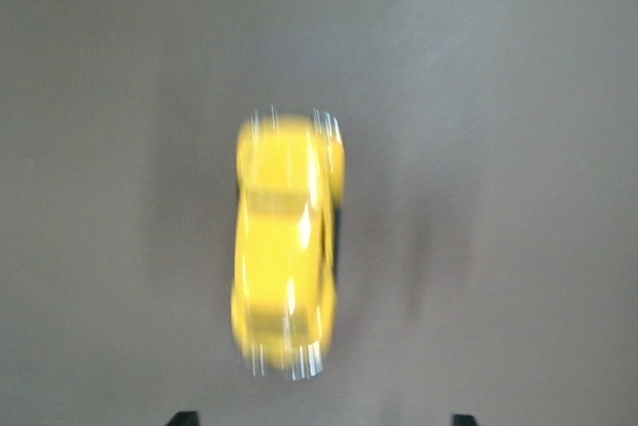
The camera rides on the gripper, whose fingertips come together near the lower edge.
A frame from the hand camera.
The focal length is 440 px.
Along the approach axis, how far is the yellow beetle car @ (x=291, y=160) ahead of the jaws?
0.7 centimeters.
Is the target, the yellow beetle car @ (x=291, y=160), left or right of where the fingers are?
Left.
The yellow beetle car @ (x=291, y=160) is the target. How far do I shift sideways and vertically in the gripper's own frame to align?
Left by 1.3 centimeters, then up by 9.8 centimeters.
